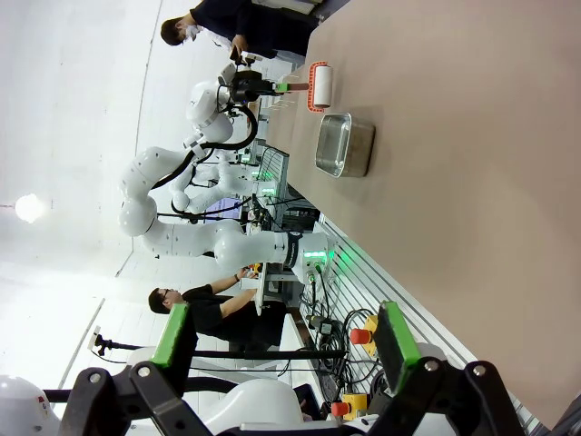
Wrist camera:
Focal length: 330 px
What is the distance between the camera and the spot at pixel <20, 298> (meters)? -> 3.21 m
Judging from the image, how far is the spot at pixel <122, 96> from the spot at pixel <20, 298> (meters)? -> 3.03 m
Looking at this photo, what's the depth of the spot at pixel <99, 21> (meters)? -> 3.31 m
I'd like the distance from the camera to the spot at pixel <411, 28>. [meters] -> 0.48 m
